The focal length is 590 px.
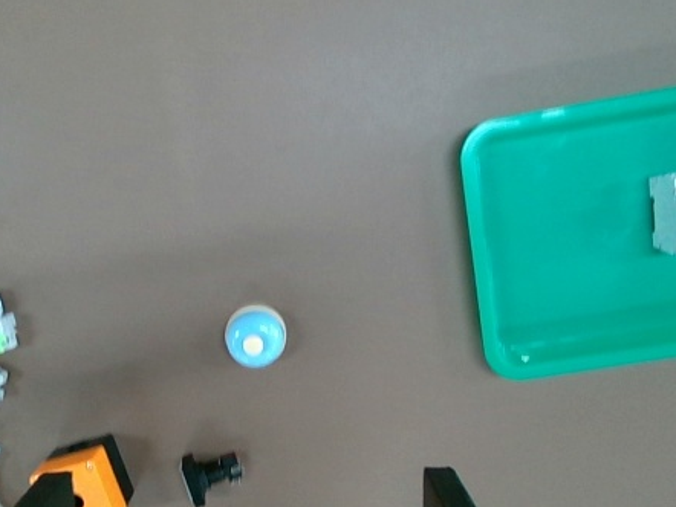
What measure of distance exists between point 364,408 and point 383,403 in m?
0.02

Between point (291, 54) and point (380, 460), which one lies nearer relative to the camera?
point (291, 54)

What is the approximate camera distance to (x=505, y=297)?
63.5 centimetres

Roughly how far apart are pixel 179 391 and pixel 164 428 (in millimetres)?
48

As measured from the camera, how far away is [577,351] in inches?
24.78

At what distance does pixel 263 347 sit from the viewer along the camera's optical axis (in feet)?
1.94

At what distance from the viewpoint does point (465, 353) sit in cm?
64.3

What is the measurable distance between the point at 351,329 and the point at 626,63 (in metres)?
0.38

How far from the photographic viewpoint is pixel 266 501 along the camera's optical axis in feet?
2.17

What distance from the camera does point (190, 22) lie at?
574 mm

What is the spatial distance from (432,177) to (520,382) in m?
0.24

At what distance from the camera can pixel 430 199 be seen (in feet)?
2.02

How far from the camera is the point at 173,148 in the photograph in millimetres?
593

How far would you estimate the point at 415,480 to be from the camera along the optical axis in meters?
0.67

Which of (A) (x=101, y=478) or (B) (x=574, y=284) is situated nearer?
(A) (x=101, y=478)

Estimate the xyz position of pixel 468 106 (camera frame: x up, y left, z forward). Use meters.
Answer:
(0.146, -0.128, 0.602)

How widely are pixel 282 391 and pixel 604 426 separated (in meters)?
0.35

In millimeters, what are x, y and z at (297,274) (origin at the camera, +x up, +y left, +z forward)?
(-22, 43, 621)

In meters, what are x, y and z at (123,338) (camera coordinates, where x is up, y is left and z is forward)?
(-0.092, 0.233, 0.622)

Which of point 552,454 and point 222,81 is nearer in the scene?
point 222,81

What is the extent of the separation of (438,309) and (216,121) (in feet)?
0.99
